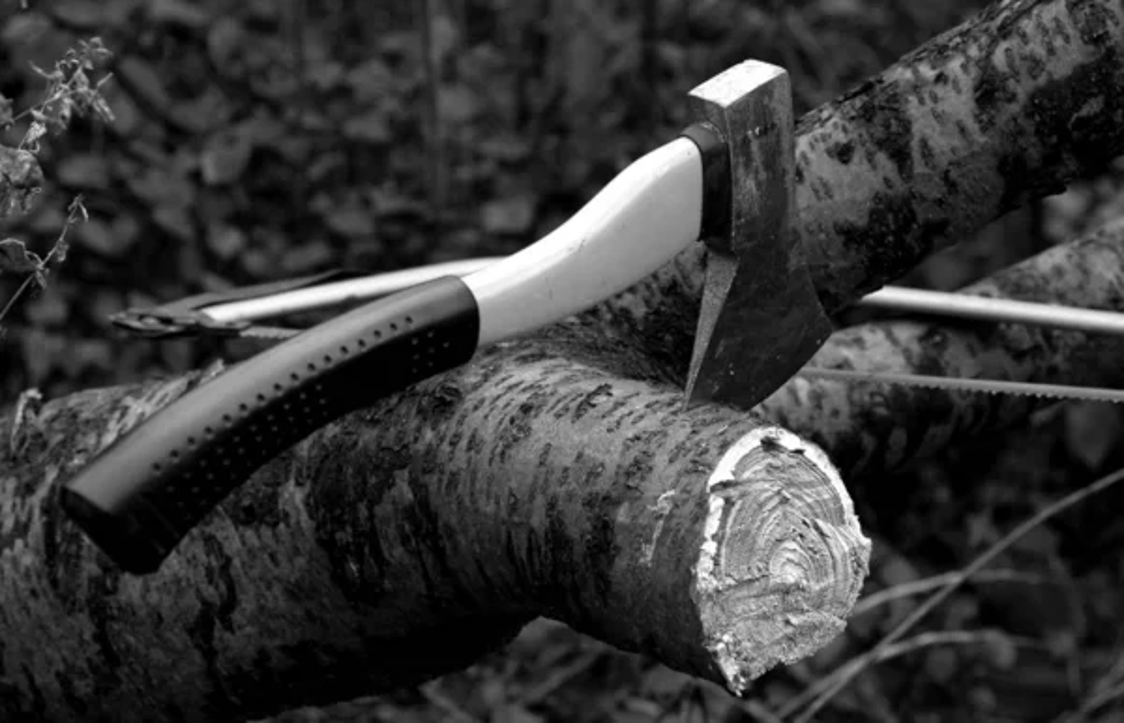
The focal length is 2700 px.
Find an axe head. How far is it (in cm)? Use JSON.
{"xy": [752, 244], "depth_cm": 118.0}
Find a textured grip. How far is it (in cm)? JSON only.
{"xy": [261, 416], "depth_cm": 107.7}
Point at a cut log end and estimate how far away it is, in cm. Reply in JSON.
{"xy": [776, 555], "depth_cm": 107.1}
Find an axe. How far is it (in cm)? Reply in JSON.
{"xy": [499, 308], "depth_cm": 113.3}
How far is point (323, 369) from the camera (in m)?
1.09
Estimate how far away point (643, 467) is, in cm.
108.7
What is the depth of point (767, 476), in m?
1.07
